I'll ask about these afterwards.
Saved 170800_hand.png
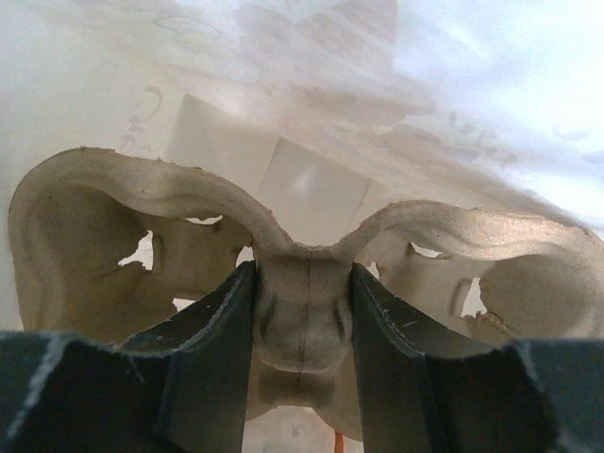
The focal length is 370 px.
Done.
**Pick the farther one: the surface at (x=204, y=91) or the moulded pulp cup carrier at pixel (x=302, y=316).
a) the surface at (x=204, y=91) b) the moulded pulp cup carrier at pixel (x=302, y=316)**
a) the surface at (x=204, y=91)

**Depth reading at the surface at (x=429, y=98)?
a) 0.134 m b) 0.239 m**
b) 0.239 m

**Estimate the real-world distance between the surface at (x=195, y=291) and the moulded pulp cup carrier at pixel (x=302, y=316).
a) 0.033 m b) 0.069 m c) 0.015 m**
b) 0.069 m

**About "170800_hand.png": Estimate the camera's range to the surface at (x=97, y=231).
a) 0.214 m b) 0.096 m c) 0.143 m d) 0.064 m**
c) 0.143 m

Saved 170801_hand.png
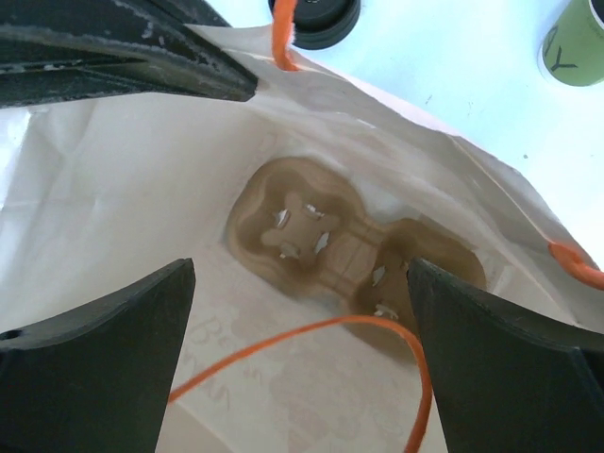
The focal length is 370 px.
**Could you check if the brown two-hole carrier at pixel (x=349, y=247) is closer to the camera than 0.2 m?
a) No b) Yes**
a) No

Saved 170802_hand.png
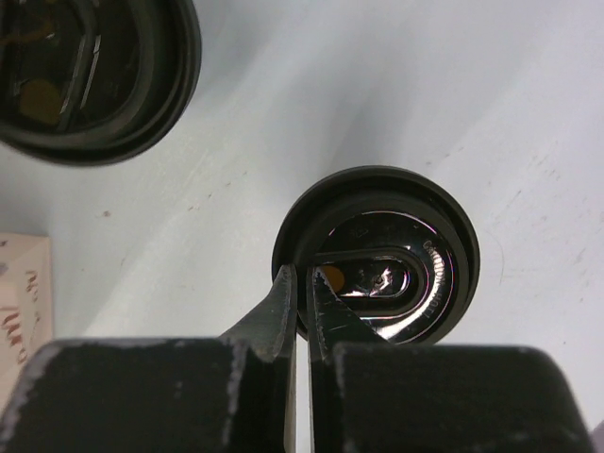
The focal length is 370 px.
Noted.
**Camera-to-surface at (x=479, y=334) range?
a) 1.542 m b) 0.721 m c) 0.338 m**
c) 0.338 m

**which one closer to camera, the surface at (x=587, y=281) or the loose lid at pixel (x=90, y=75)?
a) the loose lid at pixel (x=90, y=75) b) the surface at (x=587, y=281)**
a) the loose lid at pixel (x=90, y=75)

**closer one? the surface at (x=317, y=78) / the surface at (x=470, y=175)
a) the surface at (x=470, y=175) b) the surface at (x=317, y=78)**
b) the surface at (x=317, y=78)

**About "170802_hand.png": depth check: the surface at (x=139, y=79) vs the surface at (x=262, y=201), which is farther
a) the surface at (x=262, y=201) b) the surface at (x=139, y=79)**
a) the surface at (x=262, y=201)

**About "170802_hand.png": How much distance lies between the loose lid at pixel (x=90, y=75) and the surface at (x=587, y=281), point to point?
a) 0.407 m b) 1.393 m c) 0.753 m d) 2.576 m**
a) 0.407 m

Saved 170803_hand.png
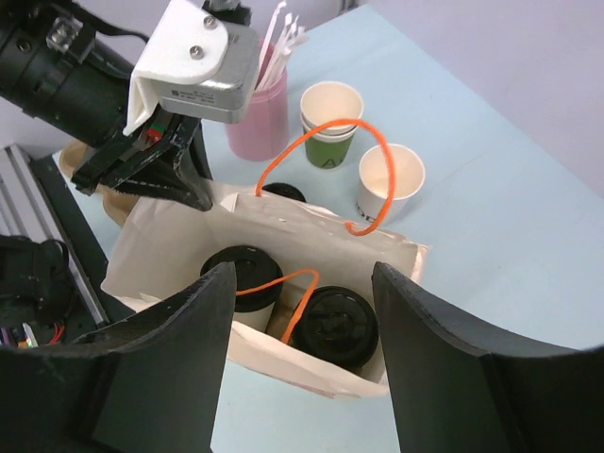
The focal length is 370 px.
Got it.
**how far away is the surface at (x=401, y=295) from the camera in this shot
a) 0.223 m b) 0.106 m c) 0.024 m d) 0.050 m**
b) 0.106 m

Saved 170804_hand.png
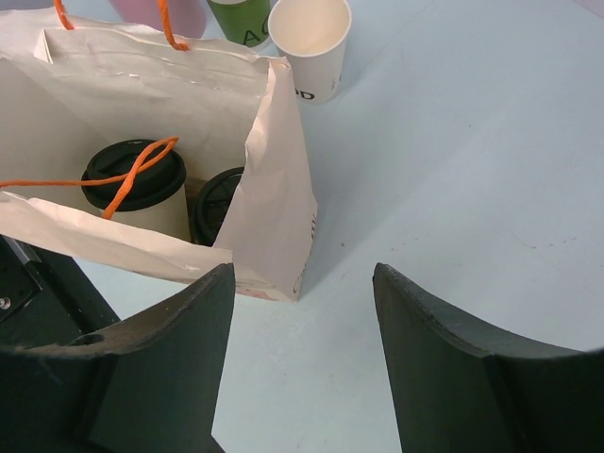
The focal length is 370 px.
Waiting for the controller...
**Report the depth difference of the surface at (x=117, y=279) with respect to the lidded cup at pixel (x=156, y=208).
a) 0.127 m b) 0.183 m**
a) 0.127 m

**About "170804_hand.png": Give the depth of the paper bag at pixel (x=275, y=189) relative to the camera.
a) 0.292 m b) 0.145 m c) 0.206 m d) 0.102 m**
c) 0.206 m

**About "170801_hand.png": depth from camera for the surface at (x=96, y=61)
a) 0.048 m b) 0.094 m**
b) 0.094 m

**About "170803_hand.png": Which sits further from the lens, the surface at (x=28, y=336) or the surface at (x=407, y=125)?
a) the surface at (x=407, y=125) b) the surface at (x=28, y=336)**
a) the surface at (x=407, y=125)

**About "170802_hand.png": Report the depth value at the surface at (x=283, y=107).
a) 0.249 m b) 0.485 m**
a) 0.249 m

